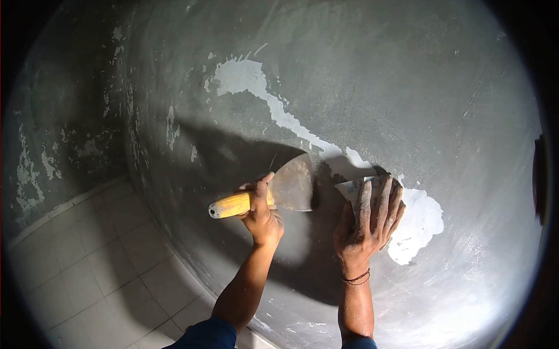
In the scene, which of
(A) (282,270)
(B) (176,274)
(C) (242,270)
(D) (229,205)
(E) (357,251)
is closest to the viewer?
(E) (357,251)

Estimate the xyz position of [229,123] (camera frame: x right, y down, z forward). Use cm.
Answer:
(-9.0, -11.9, 35.7)

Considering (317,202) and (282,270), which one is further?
(282,270)

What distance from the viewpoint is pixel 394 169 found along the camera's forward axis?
21.1 centimetres

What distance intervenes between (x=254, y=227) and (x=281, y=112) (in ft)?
0.628

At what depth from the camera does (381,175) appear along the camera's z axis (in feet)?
0.737

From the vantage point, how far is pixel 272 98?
11.17 inches

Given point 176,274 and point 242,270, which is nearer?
point 242,270

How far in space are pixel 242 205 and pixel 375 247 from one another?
212 millimetres

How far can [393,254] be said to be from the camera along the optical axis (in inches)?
9.73

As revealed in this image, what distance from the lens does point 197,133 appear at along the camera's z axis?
1.455 feet

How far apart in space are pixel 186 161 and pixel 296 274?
18.56 inches

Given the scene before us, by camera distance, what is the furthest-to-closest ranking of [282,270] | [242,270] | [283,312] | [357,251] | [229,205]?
1. [283,312]
2. [282,270]
3. [242,270]
4. [229,205]
5. [357,251]

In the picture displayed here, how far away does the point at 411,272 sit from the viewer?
0.229 meters

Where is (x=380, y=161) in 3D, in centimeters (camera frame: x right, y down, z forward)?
(15.2, -2.6, 22.1)

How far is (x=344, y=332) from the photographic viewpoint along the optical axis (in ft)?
0.869

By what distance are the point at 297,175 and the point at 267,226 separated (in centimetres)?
9.4

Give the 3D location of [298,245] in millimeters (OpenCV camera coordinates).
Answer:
(56, 144, 374)

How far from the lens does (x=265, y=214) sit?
27.0 centimetres

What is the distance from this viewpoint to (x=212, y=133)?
405 millimetres

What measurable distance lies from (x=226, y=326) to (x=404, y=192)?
380 millimetres

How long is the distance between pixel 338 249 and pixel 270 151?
0.206m
